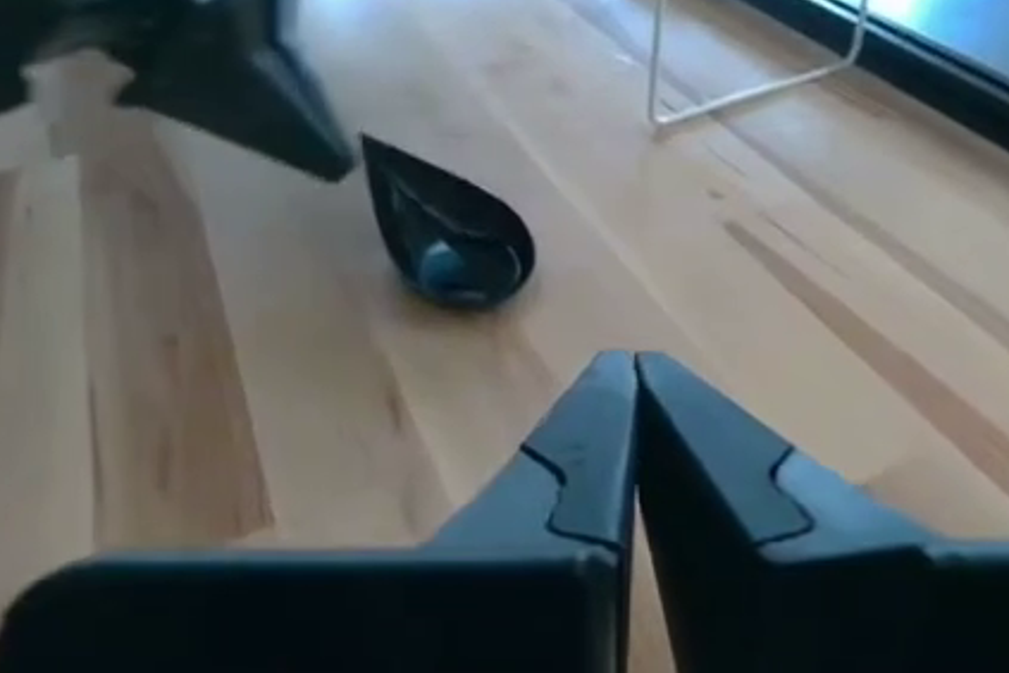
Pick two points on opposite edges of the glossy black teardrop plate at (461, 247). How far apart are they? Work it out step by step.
Real size ~ 4.3 cm
Opposite edges: (407, 282), (459, 177)
Size in the image = sqrt((459 - 407)**2 + (282 - 177)**2) = 117 px
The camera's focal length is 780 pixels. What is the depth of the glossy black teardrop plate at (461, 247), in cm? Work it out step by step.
Depth = focal length * real size / size in the image = 780 * 4.3 / 117 = 28.7 cm
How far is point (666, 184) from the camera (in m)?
0.324
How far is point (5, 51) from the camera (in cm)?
19.2
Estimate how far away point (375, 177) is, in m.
0.286
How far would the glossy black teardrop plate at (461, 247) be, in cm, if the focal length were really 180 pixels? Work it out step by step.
Depth = focal length * real size / size in the image = 180 * 4.3 / 117 = 6.6 cm
